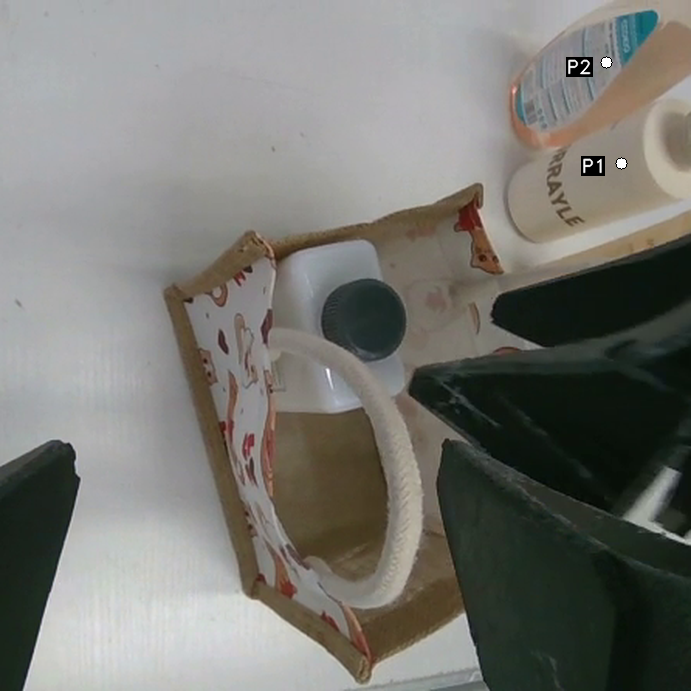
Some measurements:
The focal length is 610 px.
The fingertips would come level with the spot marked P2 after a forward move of 14.5 inches.
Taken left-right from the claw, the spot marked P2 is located 9.6 inches right.
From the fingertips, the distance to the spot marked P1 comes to 15.5 inches.
